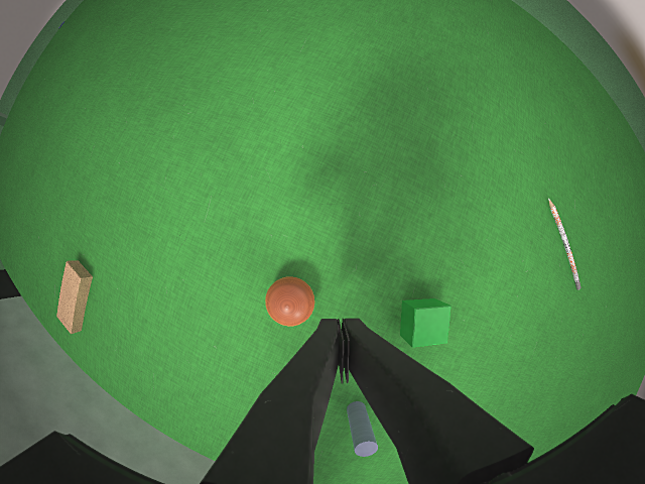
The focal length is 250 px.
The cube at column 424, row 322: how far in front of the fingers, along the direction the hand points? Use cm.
~3.8 cm

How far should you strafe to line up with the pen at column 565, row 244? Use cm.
Right 28.8 cm

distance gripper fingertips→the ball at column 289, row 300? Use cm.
~4.7 cm

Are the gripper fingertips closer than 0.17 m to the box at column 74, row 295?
No

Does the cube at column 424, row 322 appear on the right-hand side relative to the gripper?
Yes

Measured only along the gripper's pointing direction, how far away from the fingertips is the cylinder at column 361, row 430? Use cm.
~2.6 cm

